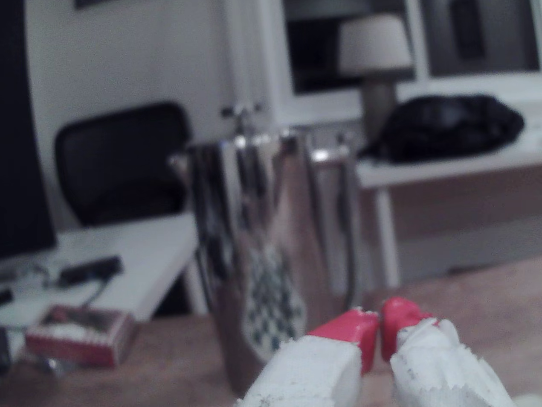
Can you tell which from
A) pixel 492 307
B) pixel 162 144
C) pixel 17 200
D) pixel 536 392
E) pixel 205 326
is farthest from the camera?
pixel 162 144

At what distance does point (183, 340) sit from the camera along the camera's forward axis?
19.57 inches

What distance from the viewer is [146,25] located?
1.455 meters

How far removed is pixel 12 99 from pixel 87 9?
3.334 feet

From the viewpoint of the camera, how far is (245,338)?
0.344 metres

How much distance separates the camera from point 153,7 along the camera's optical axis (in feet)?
4.726

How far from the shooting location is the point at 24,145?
1.937ft

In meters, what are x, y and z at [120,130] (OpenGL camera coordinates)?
(-0.424, 0.203, -1.391)

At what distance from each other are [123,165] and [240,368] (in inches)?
44.85

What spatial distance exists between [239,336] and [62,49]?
1426mm

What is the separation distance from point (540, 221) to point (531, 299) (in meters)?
1.286

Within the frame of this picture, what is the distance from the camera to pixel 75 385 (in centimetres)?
42.6

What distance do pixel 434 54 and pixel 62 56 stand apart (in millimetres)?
1168

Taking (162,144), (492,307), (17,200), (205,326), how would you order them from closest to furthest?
(492,307), (205,326), (17,200), (162,144)

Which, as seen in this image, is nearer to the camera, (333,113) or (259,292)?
(259,292)

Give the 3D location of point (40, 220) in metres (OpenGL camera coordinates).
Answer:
(-0.301, -0.021, -0.611)

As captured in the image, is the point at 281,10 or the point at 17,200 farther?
the point at 281,10

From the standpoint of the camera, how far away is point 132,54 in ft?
4.846

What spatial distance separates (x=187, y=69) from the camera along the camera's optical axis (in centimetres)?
149.0

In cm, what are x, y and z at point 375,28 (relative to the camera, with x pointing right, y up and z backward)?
(22.9, 40.0, -112.4)

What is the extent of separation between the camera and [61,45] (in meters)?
1.466

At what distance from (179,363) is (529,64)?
4.900ft
